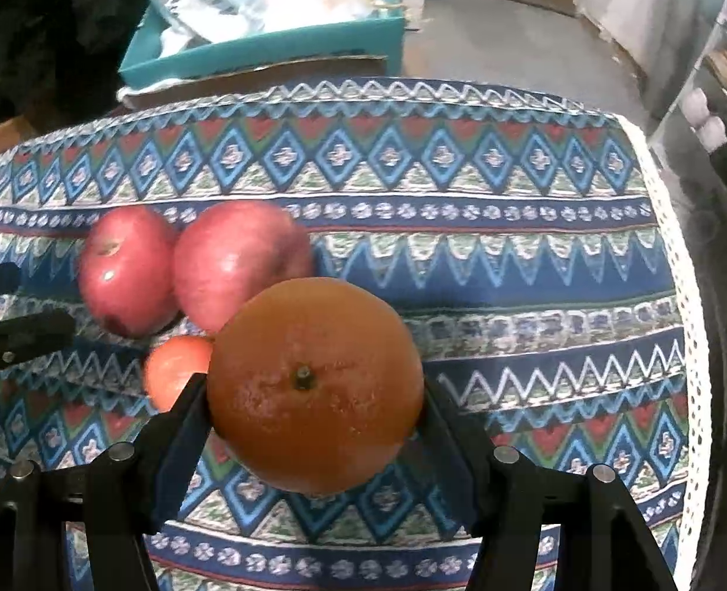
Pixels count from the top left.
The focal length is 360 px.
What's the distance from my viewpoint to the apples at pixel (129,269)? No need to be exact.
About 151 mm.
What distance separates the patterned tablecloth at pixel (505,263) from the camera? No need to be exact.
About 211 mm.
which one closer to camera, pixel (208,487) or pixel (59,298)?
Pixel (208,487).
